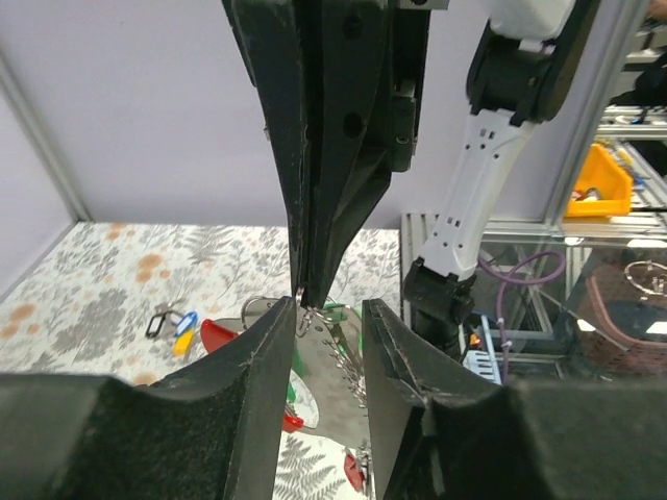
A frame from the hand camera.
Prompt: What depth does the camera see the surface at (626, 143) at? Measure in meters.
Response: Close to 1.078 metres.

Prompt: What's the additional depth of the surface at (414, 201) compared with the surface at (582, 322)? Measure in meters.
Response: By about 0.215 metres.

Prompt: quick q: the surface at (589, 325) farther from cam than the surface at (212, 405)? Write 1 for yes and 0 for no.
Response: 1

